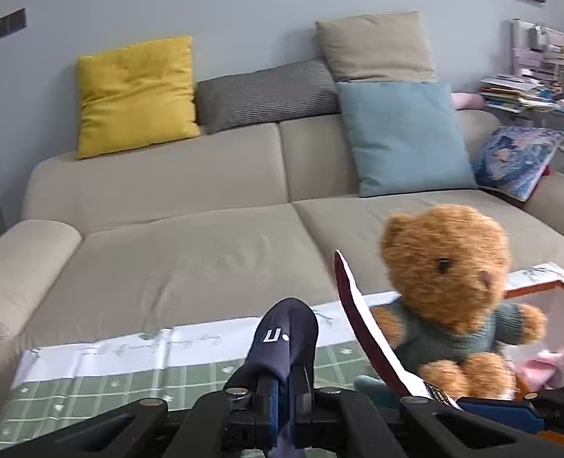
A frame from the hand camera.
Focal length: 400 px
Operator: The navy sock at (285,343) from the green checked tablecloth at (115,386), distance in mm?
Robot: Around 528 mm, point to point.
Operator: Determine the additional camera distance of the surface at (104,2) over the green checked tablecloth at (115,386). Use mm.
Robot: The surface at (104,2) sits 675 mm further back.
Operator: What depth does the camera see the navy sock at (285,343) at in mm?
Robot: About 133 mm.
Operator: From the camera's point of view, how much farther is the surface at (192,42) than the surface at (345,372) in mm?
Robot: Around 795 mm, I think.
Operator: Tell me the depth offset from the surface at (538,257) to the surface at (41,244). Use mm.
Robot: 216 mm.
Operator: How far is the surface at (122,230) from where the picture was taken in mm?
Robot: The camera is 1188 mm from the surface at (122,230).
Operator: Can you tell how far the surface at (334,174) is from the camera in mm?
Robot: Close to 1319 mm.
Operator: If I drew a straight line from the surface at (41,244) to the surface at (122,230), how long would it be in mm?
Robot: Around 270 mm.
